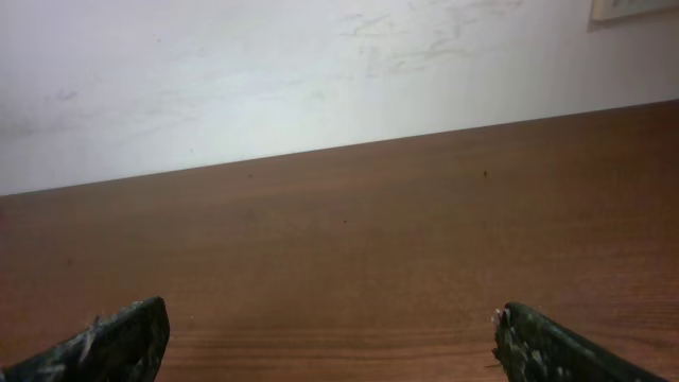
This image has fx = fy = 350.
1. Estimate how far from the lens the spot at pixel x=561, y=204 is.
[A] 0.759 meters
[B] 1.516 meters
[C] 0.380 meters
[C]
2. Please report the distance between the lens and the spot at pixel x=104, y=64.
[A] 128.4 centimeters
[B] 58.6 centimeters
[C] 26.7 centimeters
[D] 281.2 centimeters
[B]
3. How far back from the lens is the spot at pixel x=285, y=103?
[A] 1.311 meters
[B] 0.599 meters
[B]
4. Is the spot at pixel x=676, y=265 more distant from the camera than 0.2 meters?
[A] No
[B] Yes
[B]
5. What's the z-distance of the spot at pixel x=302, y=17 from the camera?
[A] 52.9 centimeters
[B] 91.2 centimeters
[A]
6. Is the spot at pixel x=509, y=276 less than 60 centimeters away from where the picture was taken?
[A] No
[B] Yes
[B]
